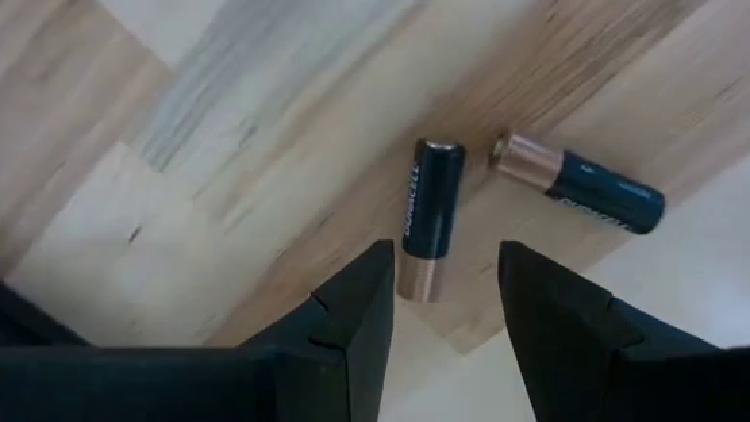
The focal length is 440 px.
I need the distance between the fingertips and the battery at <439, 156>. In inches, please. Leave out the unit. 1.1
